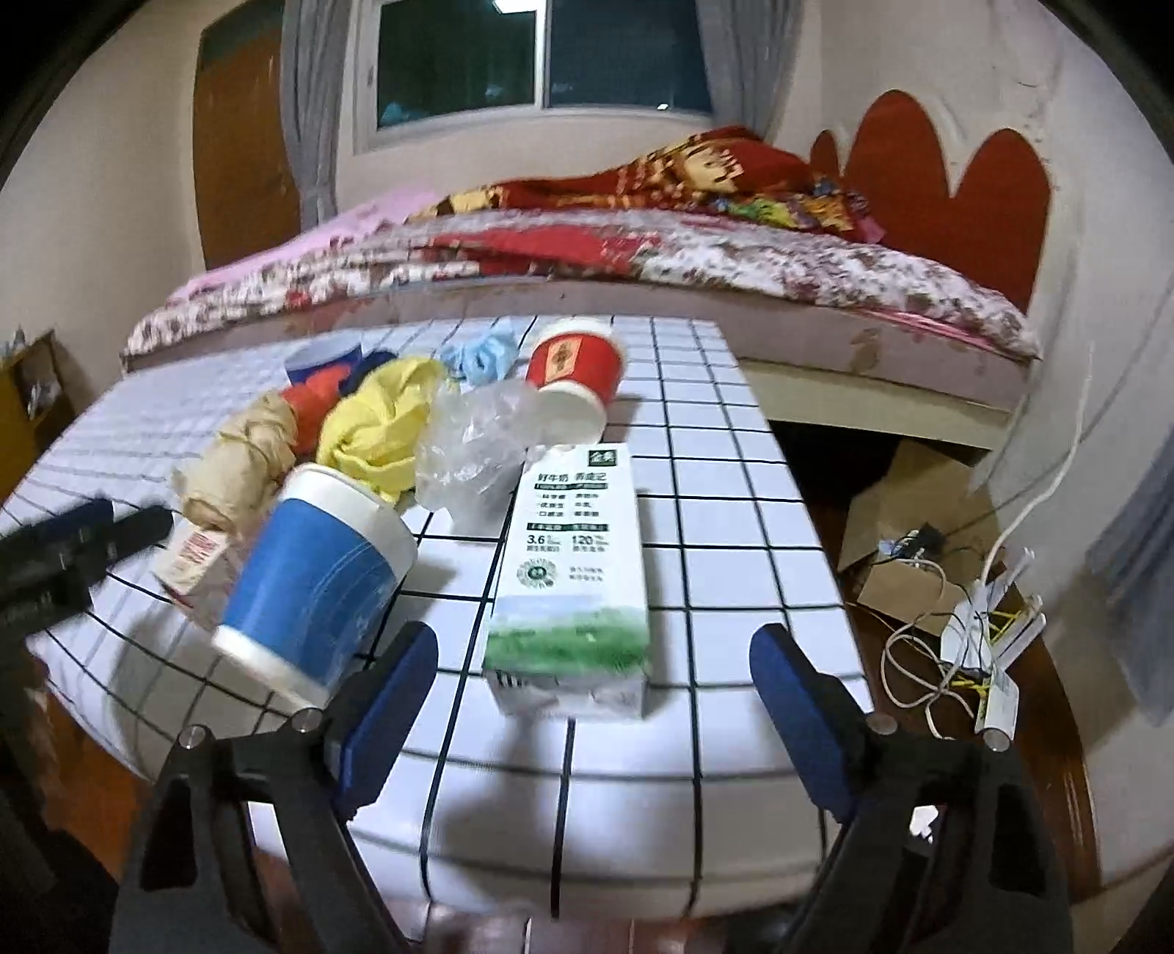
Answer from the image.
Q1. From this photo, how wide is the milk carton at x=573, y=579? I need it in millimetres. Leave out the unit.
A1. 52

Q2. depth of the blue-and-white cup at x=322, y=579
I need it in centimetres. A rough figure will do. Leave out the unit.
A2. 14

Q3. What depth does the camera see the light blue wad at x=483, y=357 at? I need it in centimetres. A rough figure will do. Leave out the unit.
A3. 36

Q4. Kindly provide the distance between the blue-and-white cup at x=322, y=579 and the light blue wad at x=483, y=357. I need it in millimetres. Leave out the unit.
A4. 263

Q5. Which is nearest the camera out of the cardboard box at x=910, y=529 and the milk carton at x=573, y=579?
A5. milk carton

